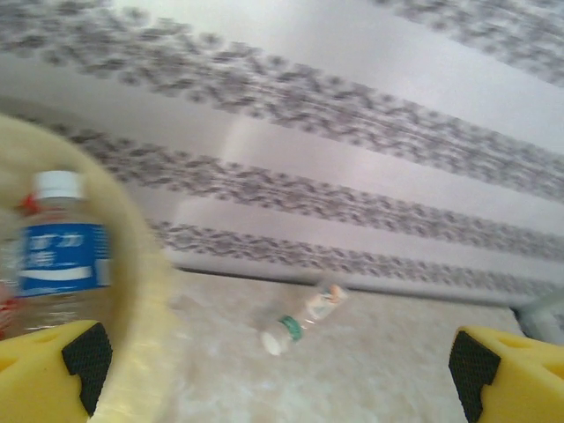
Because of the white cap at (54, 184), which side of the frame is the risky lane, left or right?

Left.

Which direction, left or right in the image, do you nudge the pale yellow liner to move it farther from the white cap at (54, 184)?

Right.

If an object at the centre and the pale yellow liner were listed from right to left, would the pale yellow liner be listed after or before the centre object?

After.

